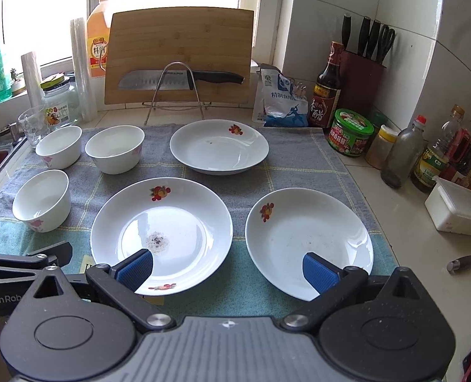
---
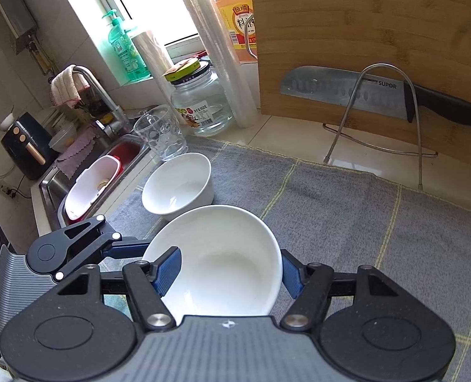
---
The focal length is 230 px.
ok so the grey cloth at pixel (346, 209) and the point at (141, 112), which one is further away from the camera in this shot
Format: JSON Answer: {"estimate": "point at (141, 112)"}
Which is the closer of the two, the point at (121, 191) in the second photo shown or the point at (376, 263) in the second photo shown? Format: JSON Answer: {"estimate": "point at (376, 263) in the second photo shown"}
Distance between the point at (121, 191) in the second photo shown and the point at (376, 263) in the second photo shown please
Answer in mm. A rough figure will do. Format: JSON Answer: {"estimate_mm": 457}
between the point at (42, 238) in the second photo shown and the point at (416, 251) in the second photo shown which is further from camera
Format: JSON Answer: {"estimate": "point at (416, 251) in the second photo shown"}
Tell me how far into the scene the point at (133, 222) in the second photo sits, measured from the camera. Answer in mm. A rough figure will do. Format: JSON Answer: {"estimate_mm": 361}
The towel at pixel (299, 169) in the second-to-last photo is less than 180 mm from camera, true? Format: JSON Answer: {"estimate": false}
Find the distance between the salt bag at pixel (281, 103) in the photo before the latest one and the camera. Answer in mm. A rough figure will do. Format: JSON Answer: {"estimate_mm": 520}
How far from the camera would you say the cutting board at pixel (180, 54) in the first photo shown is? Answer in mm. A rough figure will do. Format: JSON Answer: {"estimate_mm": 454}
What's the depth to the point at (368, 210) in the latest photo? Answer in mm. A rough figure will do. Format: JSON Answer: {"estimate_mm": 239}
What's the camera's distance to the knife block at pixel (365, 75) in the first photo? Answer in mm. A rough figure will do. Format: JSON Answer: {"estimate_mm": 462}
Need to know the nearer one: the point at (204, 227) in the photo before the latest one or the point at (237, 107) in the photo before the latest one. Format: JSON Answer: {"estimate": "point at (204, 227) in the photo before the latest one"}
